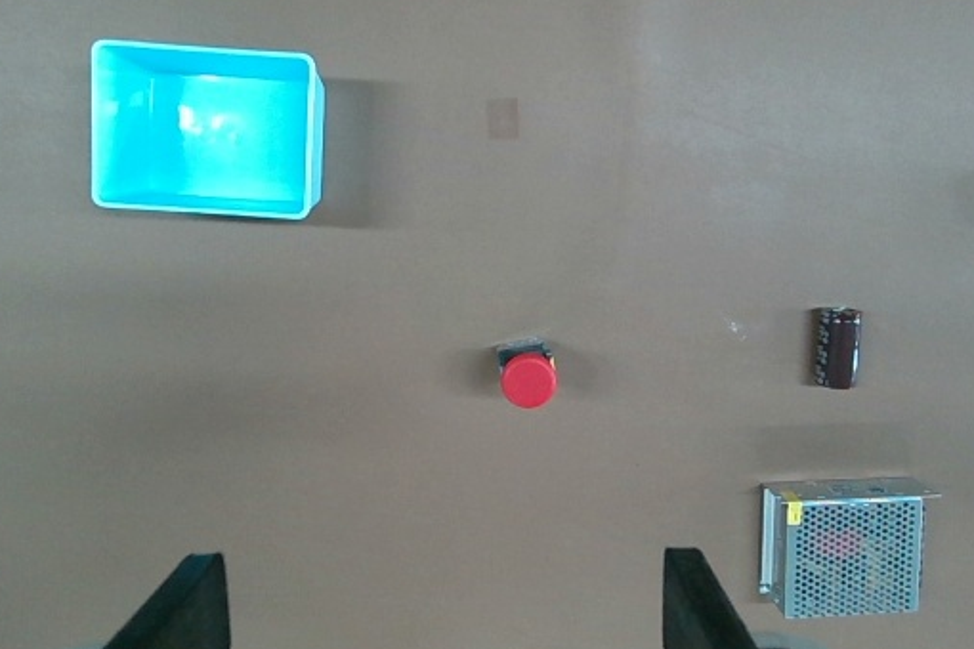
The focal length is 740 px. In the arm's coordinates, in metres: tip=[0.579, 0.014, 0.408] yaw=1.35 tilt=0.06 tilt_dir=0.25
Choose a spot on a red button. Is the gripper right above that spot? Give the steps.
Red button: at (526, 380)
Going straight down, the gripper lands at: (470, 295)
Gap right in the image: about 0.038 m
Gap up in the image: about -0.050 m
Image right, in the arm's axes = (cos(yaw), sin(yaw)) = (cos(1.35), sin(1.35)) = (0.219, 0.976)
Image up, in the arm's axes = (-sin(yaw), cos(yaw)) = (-0.976, 0.219)
Move = gap right * image right + gap up * image up = 0.038 * (0.219, 0.976) + (-0.050) * (-0.976, 0.219) = (0.057, 0.026) m
New position = tip + move = (0.579, 0.014) + (0.057, 0.026) = (0.636, 0.040) m
Distance to move = sqrt(0.057^2 + 0.026^2) = 0.063 m
Lined up (within 0.02 m)? 0.063 >= 0.02, so no
